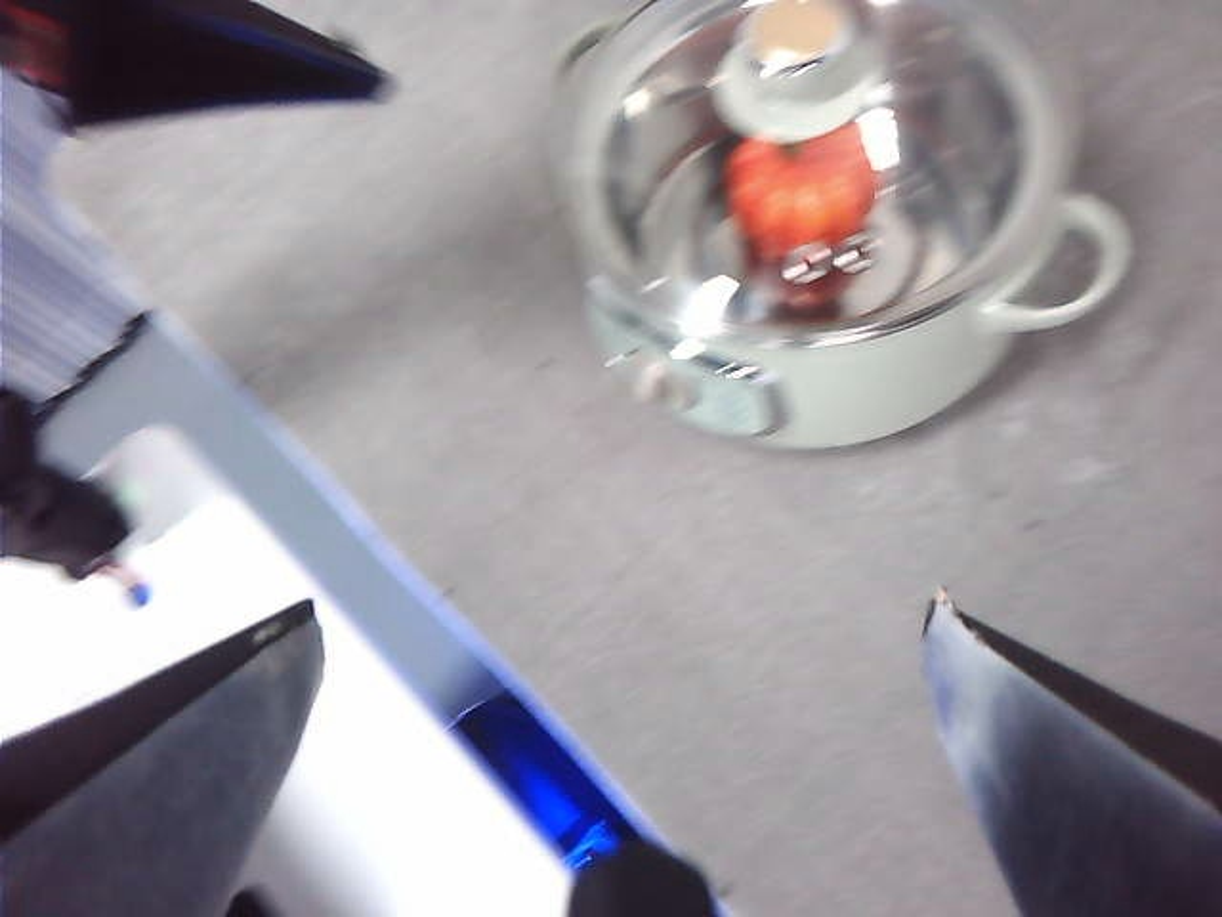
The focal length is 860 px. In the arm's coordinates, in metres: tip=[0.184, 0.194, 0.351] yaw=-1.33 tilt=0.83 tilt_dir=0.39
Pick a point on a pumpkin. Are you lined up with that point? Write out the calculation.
Pumpkin: at (799, 199)
Spot straight below the gripper: (728, 793)
Offset right in the picture ≈ 0.054 m
Offset up in the picture ≈ 0.274 m
Picture right, in the arm's axes = (cos(yaw), sin(yaw)) = (cos(-1.33), sin(-1.33)) = (0.238, -0.971)
Picture up, in the arm's axes = (-sin(yaw), cos(yaw)) = (0.971, 0.238)
Move = offset right × picture right + offset up × picture up = 0.054 × (0.238, -0.971) + 0.274 × (0.971, 0.238) = (0.279, 0.013) m
New position = tip + move = (0.184, 0.194) + (0.279, 0.013) = (0.463, 0.207) m
Distance to move = √(0.279² + 0.013²) = 0.279 m
Lined up (within 0.02 m)? 0.279 ≥ 0.02, so no
